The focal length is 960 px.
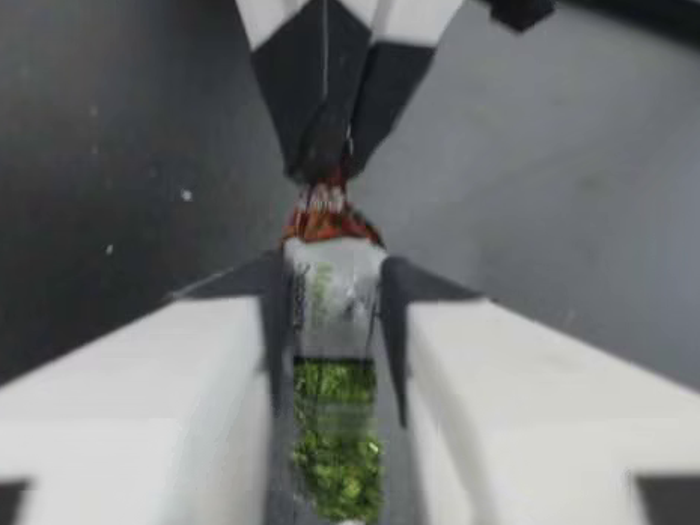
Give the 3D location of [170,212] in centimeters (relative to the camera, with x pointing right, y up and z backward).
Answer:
(-7.2, 2.0, -38.4)

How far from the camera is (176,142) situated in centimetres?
40.4

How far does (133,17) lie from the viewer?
432 mm

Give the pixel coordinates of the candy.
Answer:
[337,366]

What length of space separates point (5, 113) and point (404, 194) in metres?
0.17

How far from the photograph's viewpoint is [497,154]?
46.7cm

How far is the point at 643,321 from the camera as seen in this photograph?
443mm

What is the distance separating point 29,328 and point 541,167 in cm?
25.7

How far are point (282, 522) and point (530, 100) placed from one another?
0.27 meters

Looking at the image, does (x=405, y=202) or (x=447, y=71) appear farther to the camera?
(x=447, y=71)

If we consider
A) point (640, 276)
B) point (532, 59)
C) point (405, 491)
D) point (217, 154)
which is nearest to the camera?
point (405, 491)

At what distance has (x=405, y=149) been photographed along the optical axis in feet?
1.47

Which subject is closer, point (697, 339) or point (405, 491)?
point (405, 491)

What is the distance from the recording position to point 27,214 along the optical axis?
36.2cm

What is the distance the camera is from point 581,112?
1.664 feet

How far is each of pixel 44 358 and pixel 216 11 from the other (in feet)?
0.64

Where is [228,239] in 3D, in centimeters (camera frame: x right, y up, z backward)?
(-4.9, 0.9, -38.7)

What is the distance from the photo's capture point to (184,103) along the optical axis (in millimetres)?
416
